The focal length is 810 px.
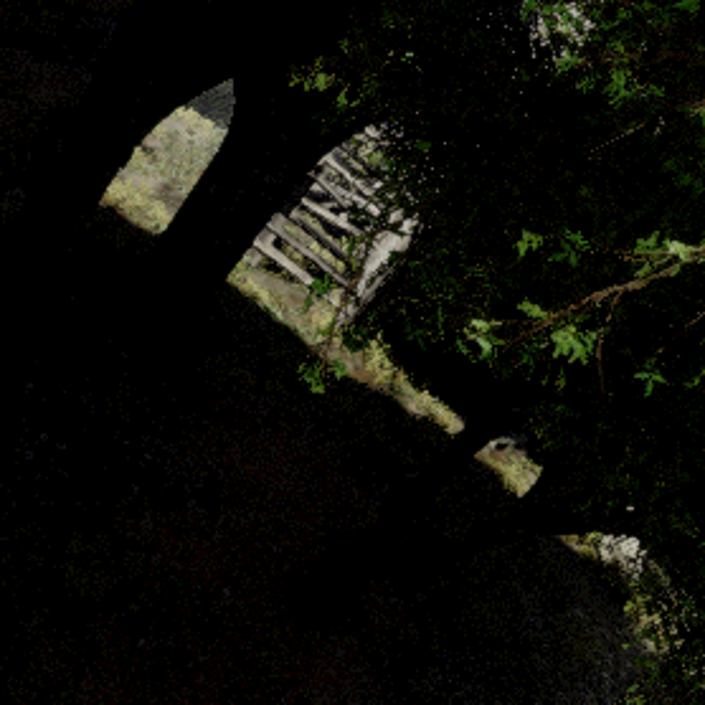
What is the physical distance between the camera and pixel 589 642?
12787 mm

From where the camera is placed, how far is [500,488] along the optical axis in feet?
48.5

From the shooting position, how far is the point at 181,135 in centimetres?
1929

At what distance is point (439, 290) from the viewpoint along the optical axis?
15290 mm

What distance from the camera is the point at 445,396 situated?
1639 cm
